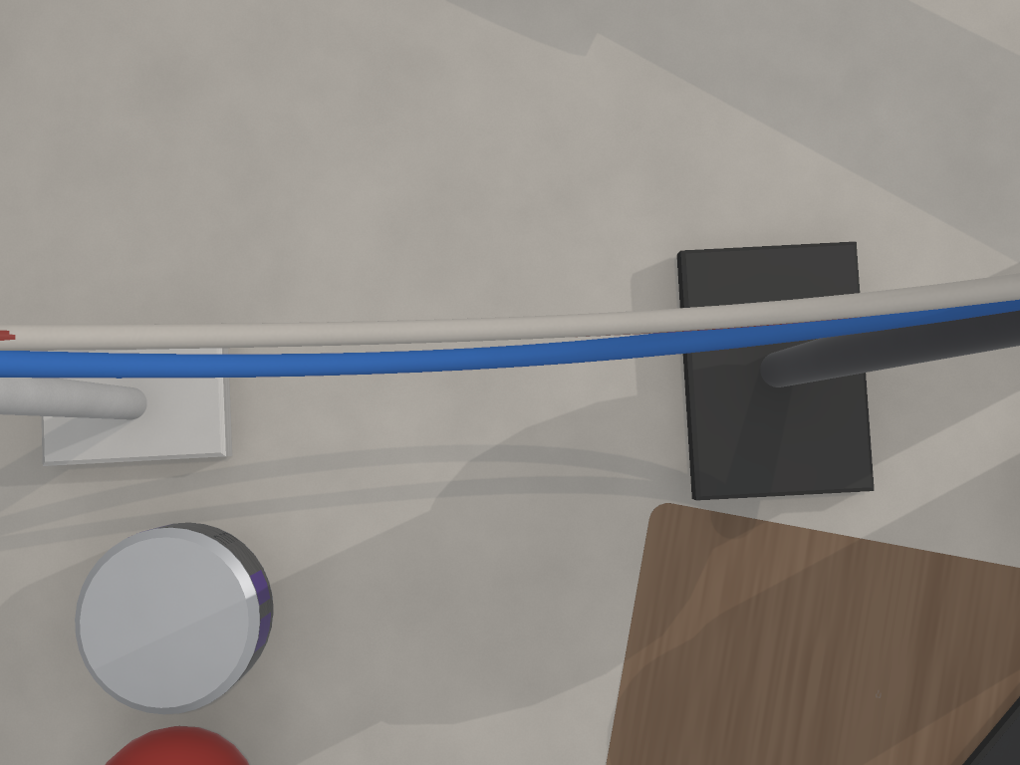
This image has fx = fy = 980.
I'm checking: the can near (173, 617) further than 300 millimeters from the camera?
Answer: Yes
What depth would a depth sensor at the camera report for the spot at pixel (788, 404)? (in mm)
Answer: 474
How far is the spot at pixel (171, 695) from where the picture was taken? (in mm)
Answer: 446
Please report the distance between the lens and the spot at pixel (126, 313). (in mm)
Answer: 490
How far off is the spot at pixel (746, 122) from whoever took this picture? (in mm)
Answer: 496
